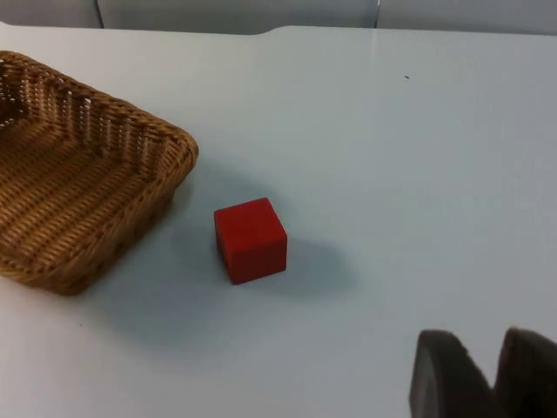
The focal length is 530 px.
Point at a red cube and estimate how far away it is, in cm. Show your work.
Location: (250, 231)
Edges: (240, 204), (263, 276)
Size in pixels = √((263 − 240)² + (276 − 204)²) = 76 px
Real size ≈ 6.5 cm
Depth = focal length × real size / size in pixels = 530 × 6.5 / 76 = 45.3 cm
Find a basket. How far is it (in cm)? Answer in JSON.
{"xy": [93, 167], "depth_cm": 54.8}
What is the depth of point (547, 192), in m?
0.54
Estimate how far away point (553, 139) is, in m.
0.59
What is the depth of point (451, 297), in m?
0.45
